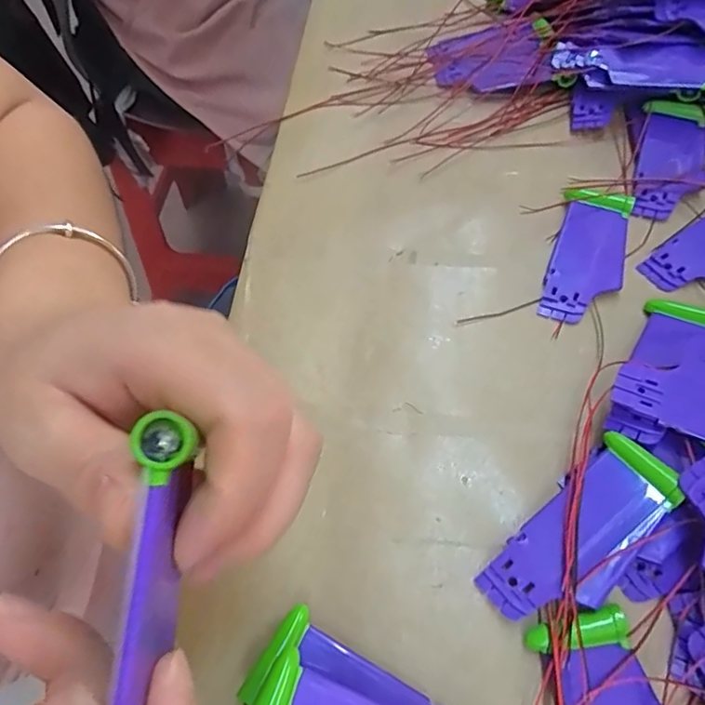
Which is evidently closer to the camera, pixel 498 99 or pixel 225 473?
pixel 225 473

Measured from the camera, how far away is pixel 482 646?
0.219 m

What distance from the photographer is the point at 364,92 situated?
1.272ft

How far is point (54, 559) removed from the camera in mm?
258

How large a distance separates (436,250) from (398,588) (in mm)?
181

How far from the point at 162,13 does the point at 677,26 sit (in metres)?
0.559

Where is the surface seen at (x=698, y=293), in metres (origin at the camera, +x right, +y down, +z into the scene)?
(0.184, -0.031, 0.292)

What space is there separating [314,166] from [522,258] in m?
0.145

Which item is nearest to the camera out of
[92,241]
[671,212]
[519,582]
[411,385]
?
[519,582]

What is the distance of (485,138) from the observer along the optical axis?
1.184 ft

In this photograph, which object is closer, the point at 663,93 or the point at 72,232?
the point at 72,232

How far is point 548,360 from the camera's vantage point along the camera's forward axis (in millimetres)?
276

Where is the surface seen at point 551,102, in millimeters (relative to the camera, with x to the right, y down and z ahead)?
(134, -169, 372)

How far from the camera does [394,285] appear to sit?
307 mm

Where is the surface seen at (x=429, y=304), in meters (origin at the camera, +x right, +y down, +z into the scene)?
(0.042, -0.026, 0.299)

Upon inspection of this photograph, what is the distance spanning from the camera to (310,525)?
0.240 meters

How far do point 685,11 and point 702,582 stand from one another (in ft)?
1.056

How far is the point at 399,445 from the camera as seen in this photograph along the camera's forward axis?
0.846 ft

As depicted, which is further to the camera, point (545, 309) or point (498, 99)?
point (498, 99)

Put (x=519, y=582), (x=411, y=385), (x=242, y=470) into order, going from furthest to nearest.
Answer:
(x=411, y=385) → (x=519, y=582) → (x=242, y=470)

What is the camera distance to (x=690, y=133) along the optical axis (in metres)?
0.346

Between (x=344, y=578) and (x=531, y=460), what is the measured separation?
3.90 inches

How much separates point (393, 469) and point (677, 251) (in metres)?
0.198
